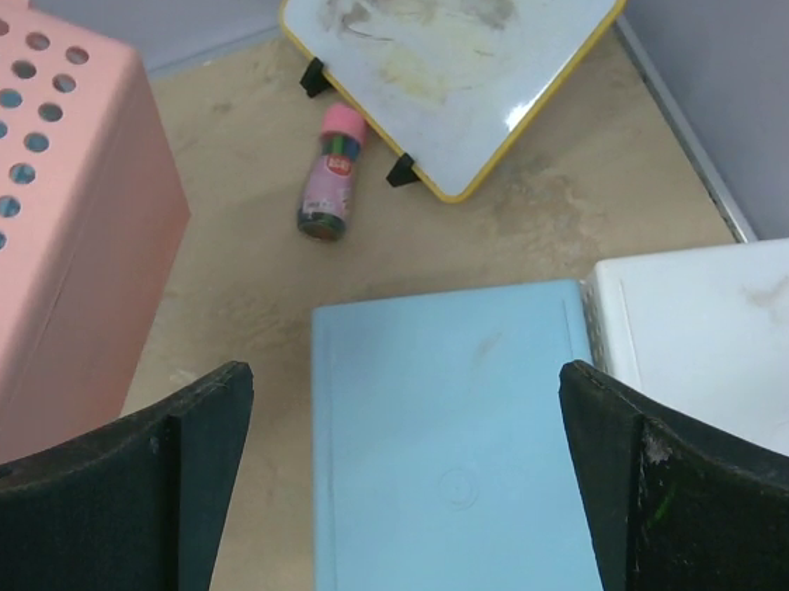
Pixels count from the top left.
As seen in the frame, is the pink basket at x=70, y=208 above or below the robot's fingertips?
above
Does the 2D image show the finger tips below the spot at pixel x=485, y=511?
no
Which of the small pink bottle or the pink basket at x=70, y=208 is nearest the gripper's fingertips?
the pink basket
